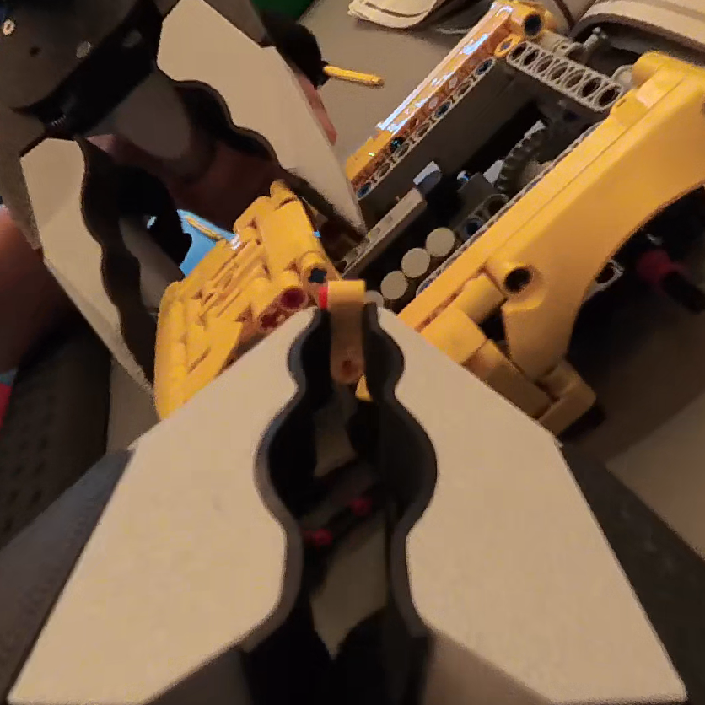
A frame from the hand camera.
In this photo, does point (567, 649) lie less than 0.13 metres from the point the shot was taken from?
Yes.
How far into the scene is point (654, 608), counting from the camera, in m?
0.071 metres.
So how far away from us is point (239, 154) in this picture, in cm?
26.5 centimetres.
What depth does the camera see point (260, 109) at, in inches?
7.9 inches.
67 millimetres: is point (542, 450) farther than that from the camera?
Yes.
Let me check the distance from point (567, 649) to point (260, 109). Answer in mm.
173 millimetres.
